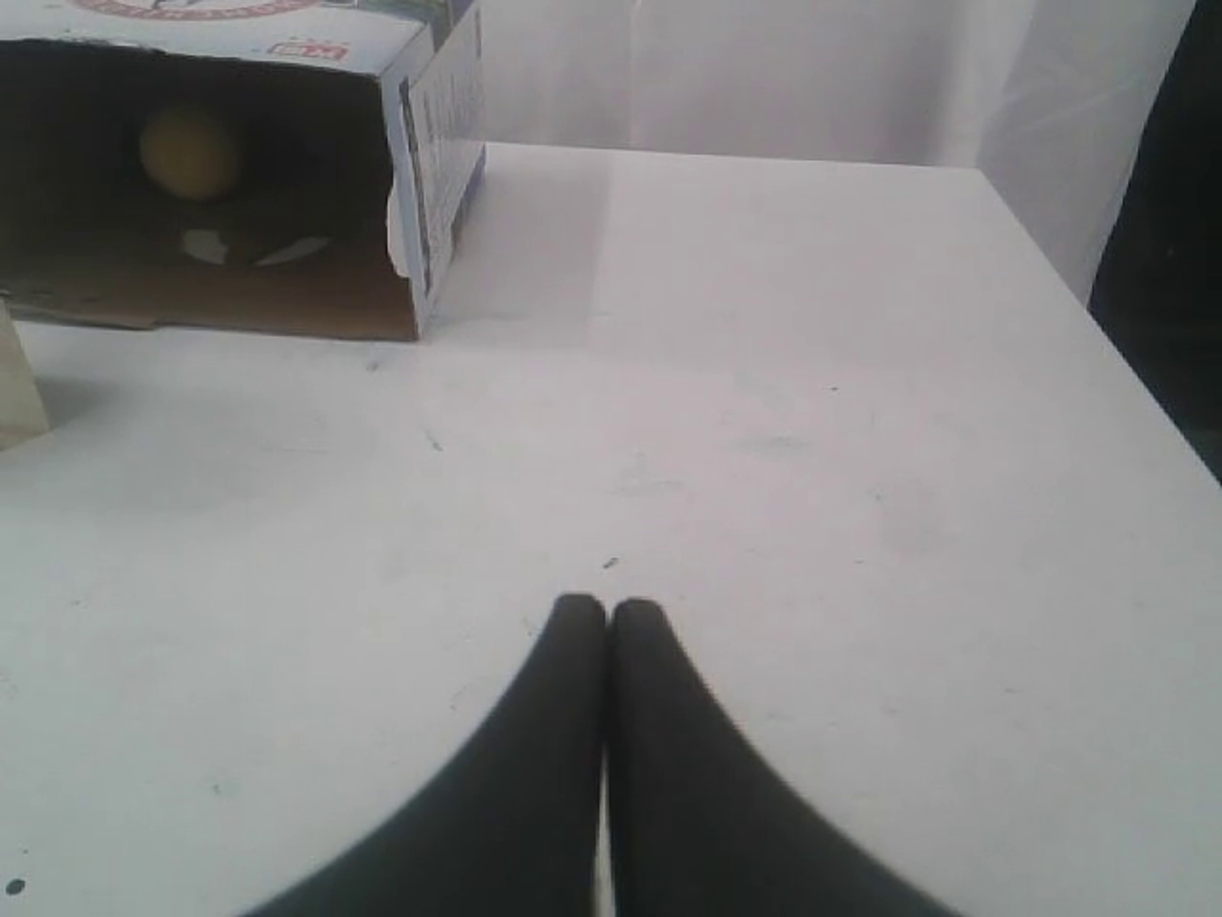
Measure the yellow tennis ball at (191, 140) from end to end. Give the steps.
Physical size ≈ 5.3 cm
Opposite edges: (191, 107), (191, 199)
Size in pixels = 199 - 107 = 92 px
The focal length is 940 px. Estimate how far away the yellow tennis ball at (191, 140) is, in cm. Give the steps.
Depth = focal length * physical size / size in pixels = 940 * 5.3 / 92 = 54.2 cm
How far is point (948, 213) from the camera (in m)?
0.62
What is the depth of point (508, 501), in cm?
37.5
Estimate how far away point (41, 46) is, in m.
0.40
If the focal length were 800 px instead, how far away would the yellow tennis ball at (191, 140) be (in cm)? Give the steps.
Depth = focal length * physical size / size in pixels = 800 * 5.3 / 92 = 46.1 cm
